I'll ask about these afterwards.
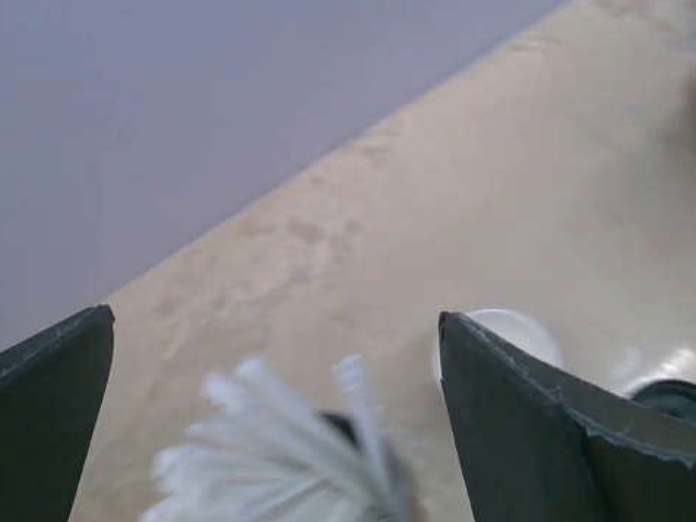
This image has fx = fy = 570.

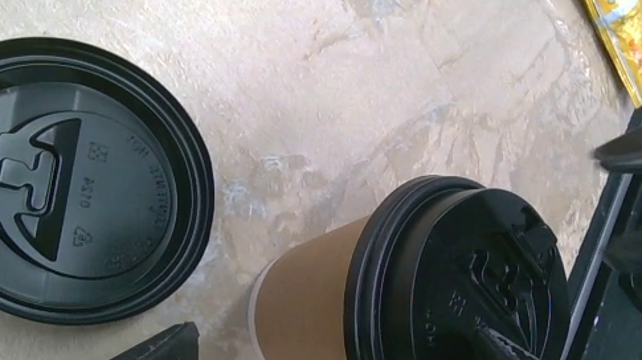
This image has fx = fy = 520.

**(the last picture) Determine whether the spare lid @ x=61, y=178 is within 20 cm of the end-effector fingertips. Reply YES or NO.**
YES

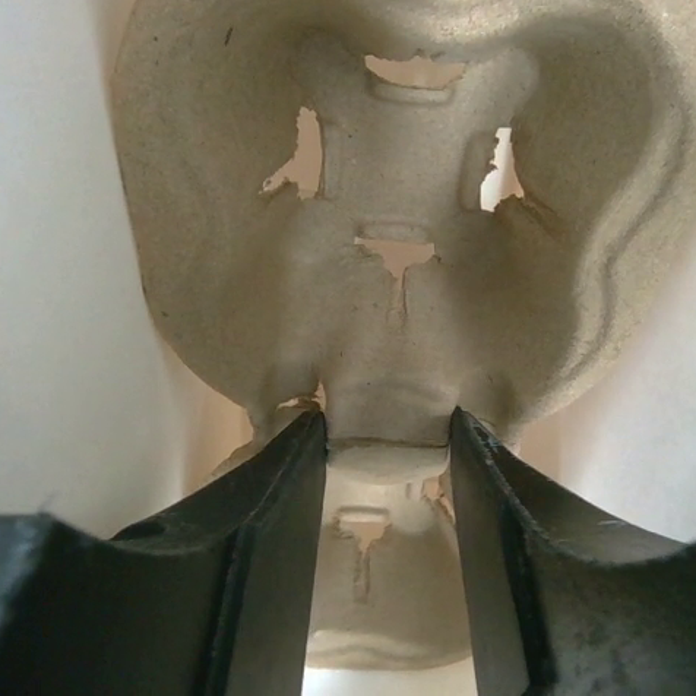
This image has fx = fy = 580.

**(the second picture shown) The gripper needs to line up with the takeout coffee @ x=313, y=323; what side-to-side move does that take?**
I'd say 0.6 cm left.

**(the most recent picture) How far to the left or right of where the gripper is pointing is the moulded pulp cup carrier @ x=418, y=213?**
0.8 cm right, more or less.

